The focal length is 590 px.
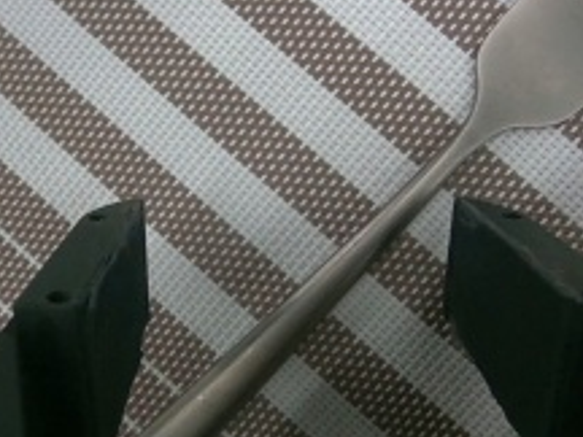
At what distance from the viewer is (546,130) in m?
0.12

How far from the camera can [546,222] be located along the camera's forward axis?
0.12 meters

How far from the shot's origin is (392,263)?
0.12m

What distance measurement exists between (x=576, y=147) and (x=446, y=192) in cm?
2.6

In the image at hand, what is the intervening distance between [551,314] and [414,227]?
1.96 inches

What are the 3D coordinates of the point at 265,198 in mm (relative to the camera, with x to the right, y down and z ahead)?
(-5, -4, 121)

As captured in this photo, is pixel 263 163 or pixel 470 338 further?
pixel 263 163

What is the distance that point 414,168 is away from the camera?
0.12 metres

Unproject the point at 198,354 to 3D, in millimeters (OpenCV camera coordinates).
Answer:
(-20, 29, 125)

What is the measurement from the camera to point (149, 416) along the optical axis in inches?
4.99

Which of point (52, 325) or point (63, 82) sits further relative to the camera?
point (63, 82)

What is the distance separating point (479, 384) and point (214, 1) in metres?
0.10

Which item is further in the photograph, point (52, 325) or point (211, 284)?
point (211, 284)

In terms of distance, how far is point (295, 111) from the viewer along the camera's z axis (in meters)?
0.12

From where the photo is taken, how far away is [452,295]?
0.370ft

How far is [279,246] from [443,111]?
43 millimetres

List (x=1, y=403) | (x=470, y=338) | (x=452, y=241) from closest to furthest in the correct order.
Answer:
(x=1, y=403), (x=470, y=338), (x=452, y=241)

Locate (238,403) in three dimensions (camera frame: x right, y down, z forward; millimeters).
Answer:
(-11, 39, 125)

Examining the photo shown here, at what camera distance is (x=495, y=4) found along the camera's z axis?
117 mm

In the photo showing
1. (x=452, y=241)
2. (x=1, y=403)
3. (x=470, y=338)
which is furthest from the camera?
(x=452, y=241)

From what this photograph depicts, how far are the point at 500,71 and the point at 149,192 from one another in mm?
75

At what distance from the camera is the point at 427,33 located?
117mm

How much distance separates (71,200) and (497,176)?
8.8 cm
